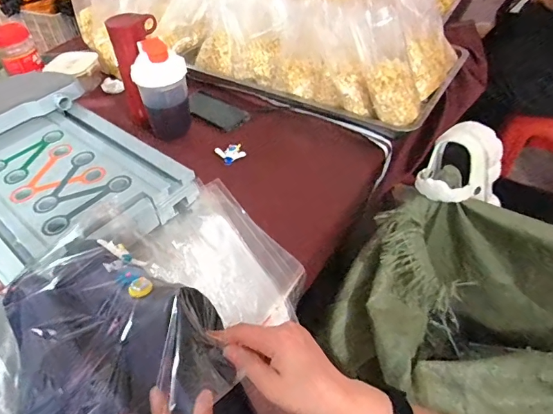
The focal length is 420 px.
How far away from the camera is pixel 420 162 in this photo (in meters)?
1.098

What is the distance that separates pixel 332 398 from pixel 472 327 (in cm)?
57.0

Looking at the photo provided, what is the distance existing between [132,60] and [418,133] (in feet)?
2.278

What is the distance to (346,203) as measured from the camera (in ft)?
2.413

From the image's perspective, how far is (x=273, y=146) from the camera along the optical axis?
750 millimetres

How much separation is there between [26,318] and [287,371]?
27.1cm

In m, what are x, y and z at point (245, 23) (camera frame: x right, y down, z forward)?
(-0.071, -0.422, 0.928)

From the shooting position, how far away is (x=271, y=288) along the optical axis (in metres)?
0.575

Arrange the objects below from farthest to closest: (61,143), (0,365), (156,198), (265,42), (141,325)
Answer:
(265,42) → (61,143) → (156,198) → (0,365) → (141,325)

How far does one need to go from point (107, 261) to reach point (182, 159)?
0.365m

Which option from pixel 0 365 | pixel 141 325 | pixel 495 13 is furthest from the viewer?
pixel 495 13

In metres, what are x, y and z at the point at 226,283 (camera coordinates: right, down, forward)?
(-0.069, 0.103, 0.572)

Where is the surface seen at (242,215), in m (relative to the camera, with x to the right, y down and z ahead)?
(-0.057, 0.012, 0.674)

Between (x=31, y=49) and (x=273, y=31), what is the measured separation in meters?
0.633

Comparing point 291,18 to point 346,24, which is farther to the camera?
point 291,18

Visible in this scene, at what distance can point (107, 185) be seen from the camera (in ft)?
2.099

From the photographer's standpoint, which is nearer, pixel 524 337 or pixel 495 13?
pixel 524 337

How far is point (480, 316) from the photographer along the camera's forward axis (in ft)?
2.788

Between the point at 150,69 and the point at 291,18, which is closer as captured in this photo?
the point at 150,69

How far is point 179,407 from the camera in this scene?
380 mm

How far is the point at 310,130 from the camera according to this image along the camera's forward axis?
0.856 metres

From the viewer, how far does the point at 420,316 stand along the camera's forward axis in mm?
696

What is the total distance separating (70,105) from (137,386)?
615 mm
